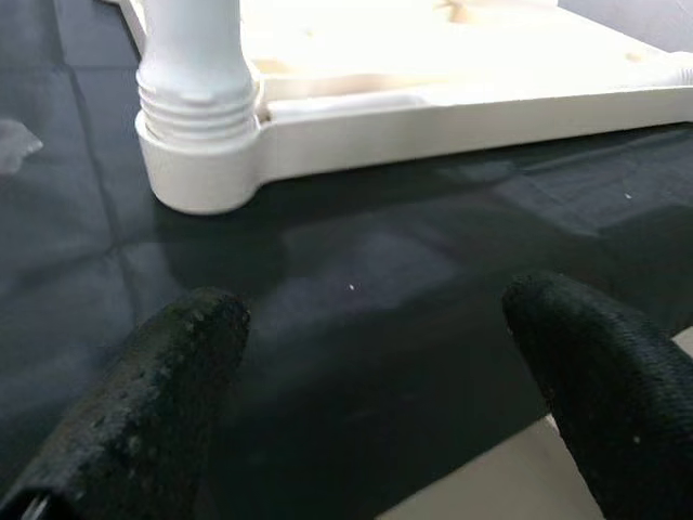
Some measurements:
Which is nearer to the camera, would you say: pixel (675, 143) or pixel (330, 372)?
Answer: Pixel (330, 372)
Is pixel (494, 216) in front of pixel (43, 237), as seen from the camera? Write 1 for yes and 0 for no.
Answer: 0
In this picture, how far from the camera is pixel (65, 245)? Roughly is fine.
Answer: 7 in
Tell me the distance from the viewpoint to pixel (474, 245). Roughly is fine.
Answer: 9 in
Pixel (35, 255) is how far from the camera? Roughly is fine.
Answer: 7 in
